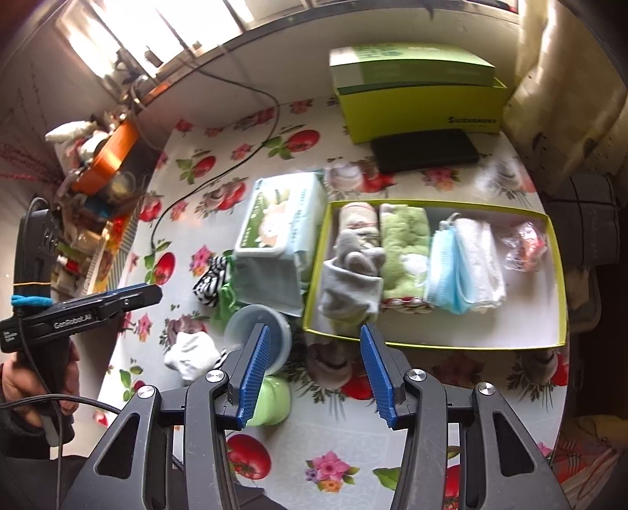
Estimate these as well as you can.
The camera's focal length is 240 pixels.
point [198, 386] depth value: 0.070 metres
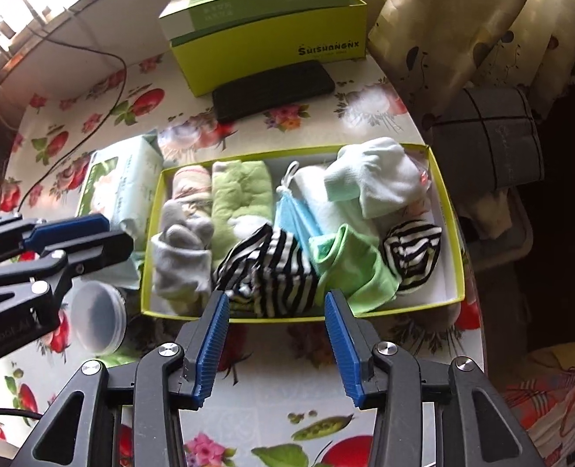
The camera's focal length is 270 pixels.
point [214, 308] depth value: 0.104 metres
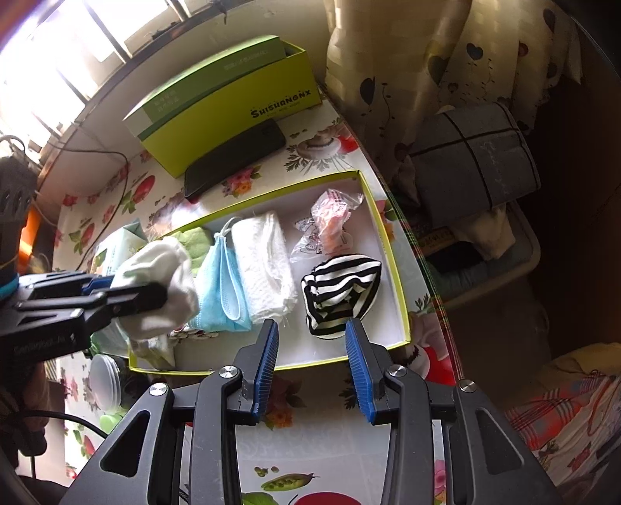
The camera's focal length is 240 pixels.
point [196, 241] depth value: 0.225 metres
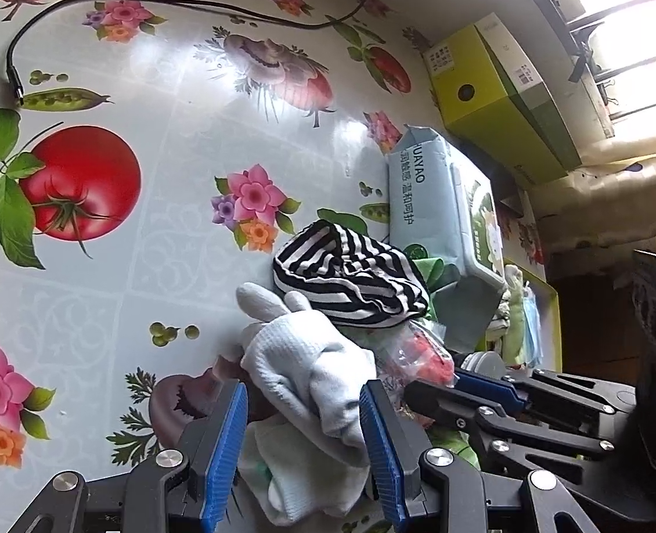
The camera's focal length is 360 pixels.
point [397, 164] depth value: 0.288 metres
